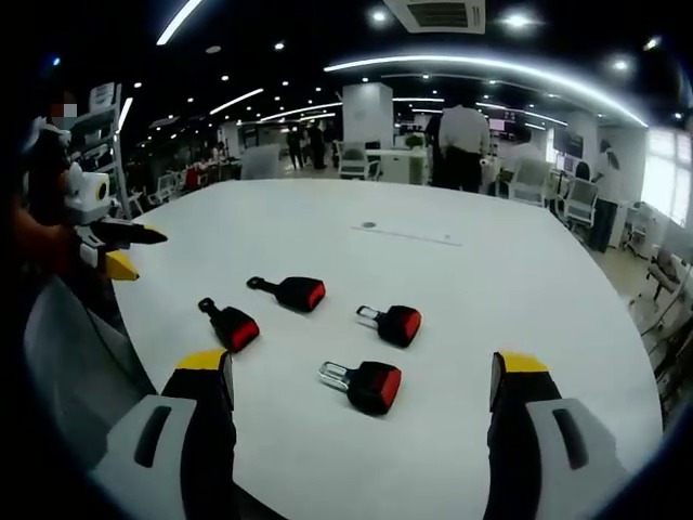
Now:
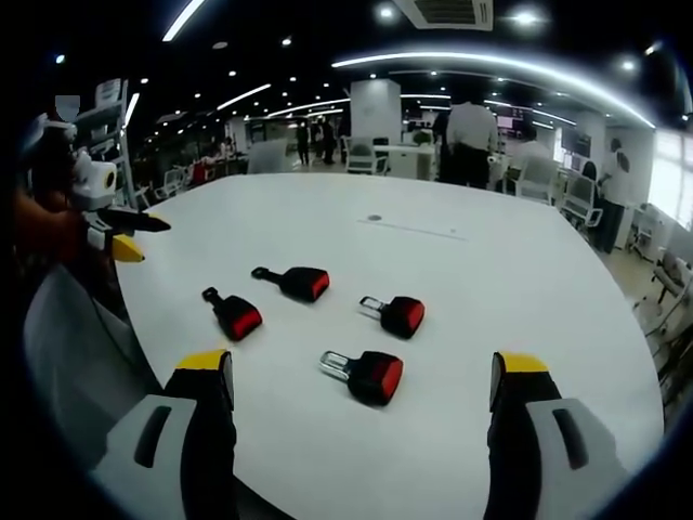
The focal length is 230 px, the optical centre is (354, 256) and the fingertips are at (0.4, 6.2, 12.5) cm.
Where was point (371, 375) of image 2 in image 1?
[370, 384]
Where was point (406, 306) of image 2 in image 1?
[403, 314]
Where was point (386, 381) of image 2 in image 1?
[385, 391]
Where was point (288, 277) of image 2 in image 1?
[284, 287]
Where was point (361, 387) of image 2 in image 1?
[360, 397]
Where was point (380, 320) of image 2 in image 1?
[377, 329]
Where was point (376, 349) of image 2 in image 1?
[374, 359]
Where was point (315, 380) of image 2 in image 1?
[314, 390]
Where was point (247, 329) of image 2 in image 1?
[244, 341]
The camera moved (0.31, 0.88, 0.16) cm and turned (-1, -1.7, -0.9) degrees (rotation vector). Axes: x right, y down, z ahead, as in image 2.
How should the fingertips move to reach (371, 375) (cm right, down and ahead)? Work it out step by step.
In image 1: (370, 384)
Lens distortion: too large to triangulate
Depth by eye ≈ 20.7 cm
Right of the camera ≈ 1.7 cm
Down from the camera ≈ 11.8 cm
From the fingertips = (right, down, depth) - fingertips = (1.7, 11.8, 20.7) - (0.4, 6.2, 12.5) = (1.3, 5.6, 8.2) cm
Would the fingertips close on that exact spot? no
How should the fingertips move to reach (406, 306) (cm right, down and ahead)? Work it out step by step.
In image 1: (403, 314)
Lens distortion: small
With the camera's turn undone = (403, 314) rotated by (1, 1.7, 0.9) degrees = (409, 311)
Disparity in y = 311 - 306 = 5 px, too small to triangulate
Depth by eye ≈ 29.6 cm
Right of the camera ≈ 6.9 cm
Down from the camera ≈ 6.6 cm
From the fingertips = (right, down, depth) - fingertips = (6.9, 6.6, 29.6) - (0.4, 6.2, 12.5) = (6.5, 0.4, 17.1) cm
Would the fingertips close on that exact spot? no
